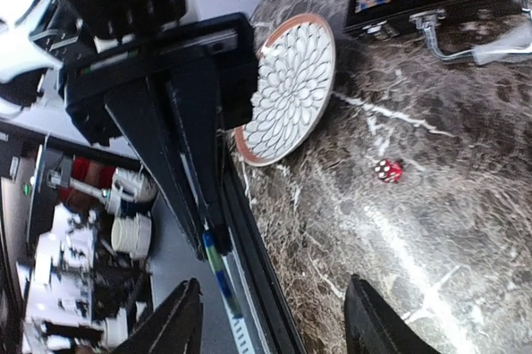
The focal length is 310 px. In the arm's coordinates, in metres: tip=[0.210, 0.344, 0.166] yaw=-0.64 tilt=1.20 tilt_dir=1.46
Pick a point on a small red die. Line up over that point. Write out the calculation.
Small red die: pixel (389, 171)
Where the gripper would land: (452, 275)
Offset right in the image ≈ -0.034 m
Offset up in the image ≈ 0.092 m
Image right, in the arm's axes = (cos(yaw), sin(yaw)) = (cos(-0.64), sin(-0.64)) = (0.802, -0.597)
Image up, in the arm's axes = (-sin(yaw), cos(yaw)) = (0.597, 0.802)
Move = offset right × image right + offset up × image up = -0.034 × (0.802, -0.597) + 0.092 × (0.597, 0.802) = (0.028, 0.094) m
Goal = tip + move = (0.210, 0.344) + (0.028, 0.094) = (0.238, 0.438) m
Distance to move = √(0.028² + 0.094²) = 0.098 m
Lined up already (within 0.02 m)? 0.098 ≥ 0.02, so no
